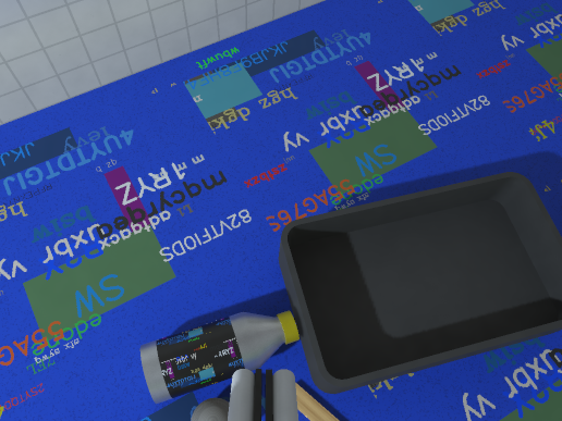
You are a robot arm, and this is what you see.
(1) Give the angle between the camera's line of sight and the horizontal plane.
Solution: approx. 64°
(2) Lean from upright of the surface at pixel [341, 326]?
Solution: approx. 90°
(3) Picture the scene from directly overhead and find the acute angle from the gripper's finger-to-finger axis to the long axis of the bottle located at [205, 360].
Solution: approx. 19°
